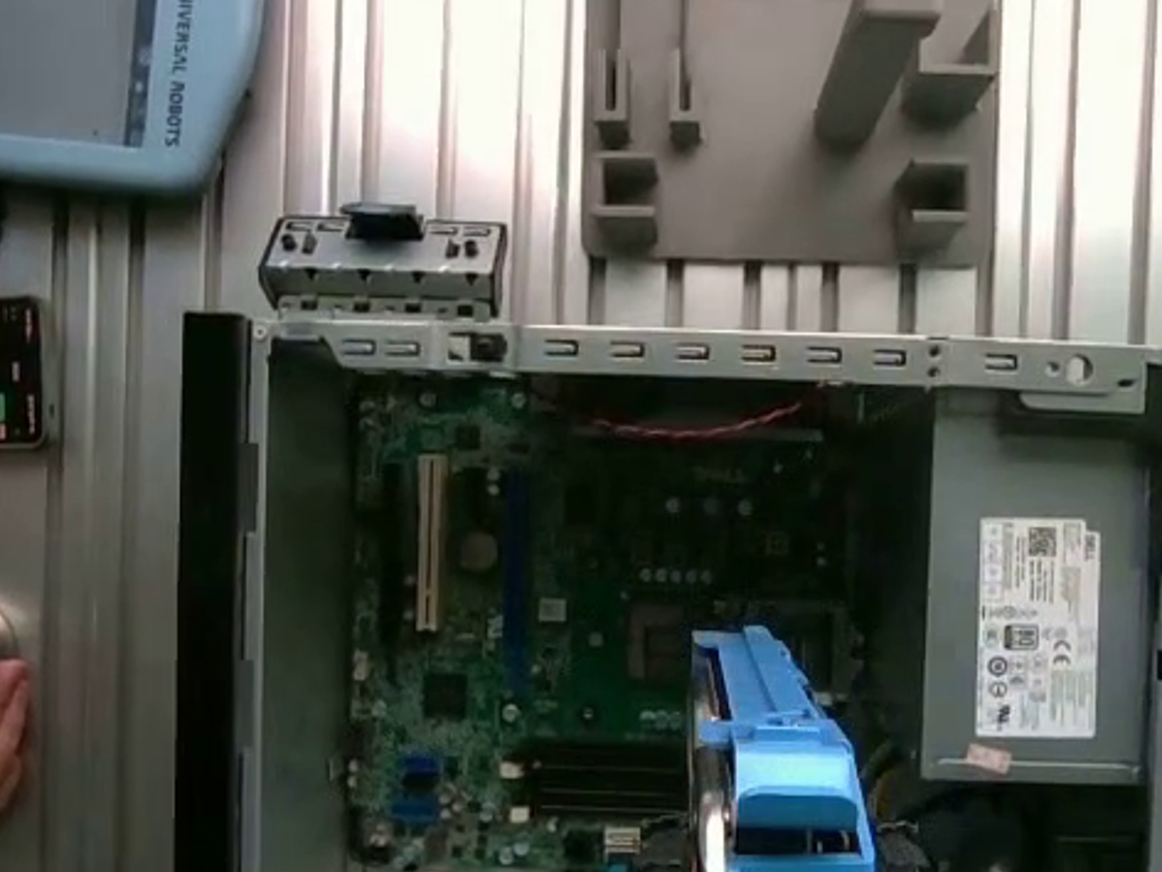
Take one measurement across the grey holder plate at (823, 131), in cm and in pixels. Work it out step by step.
Physical size ≈ 19.6 cm
Edges: (586, 81), (992, 89)
Apparent size = √((992 − 586)² + (89 − 81)²) = 406 px
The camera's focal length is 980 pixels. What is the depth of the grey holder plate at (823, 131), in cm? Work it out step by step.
Distance from the camera = focal length × physical size ÷ apparent size = 980 × 19.6 ÷ 406 = 47.3 cm
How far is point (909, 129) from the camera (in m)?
0.490
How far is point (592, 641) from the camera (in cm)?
48.0
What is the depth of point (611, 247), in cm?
49.2
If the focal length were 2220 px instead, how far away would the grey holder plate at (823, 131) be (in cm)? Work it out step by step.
Distance from the camera = focal length × physical size ÷ apparent size = 2220 × 19.6 ÷ 406 = 107.2 cm
